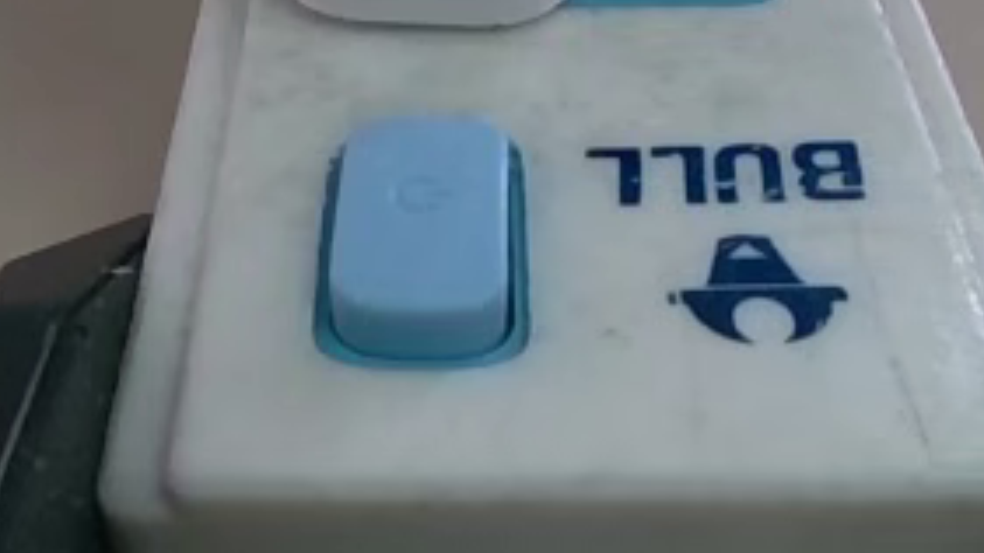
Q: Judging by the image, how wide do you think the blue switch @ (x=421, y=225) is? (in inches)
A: Approximately 0.5 in.
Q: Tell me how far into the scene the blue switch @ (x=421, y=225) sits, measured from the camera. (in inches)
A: 3.4 in from the camera.
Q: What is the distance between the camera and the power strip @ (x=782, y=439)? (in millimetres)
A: Roughly 78 mm from the viewpoint.
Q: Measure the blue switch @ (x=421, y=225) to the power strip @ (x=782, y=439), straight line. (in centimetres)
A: Around 2.5 cm, point to point.
